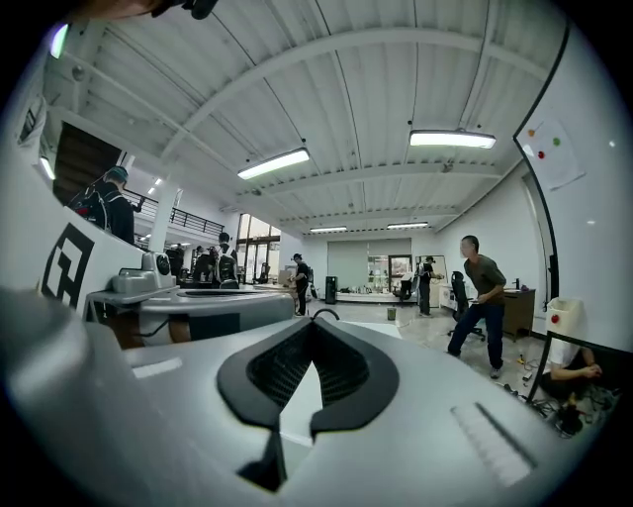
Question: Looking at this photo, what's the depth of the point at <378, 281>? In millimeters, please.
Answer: 4491 millimeters

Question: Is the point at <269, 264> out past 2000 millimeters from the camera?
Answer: Yep

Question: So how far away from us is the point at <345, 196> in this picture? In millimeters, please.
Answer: 2962 millimeters

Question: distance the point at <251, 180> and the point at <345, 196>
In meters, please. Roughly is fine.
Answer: 1.85 meters

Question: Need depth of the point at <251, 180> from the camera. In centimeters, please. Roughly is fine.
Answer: 239 centimeters

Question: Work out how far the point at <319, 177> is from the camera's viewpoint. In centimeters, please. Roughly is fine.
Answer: 228 centimeters

